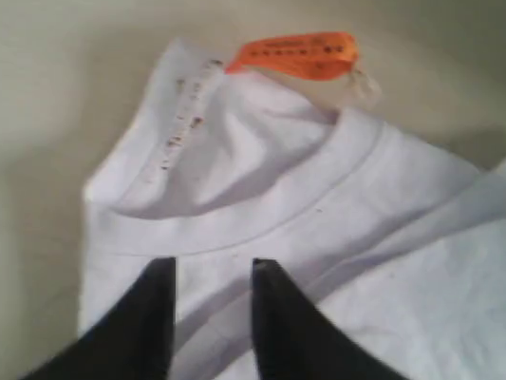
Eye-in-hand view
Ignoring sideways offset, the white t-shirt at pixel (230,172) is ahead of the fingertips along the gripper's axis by 9.7 centimeters.
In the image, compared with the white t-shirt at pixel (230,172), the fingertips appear lower.
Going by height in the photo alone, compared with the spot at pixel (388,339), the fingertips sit higher.
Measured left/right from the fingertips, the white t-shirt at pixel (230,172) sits 0.6 centimeters right.
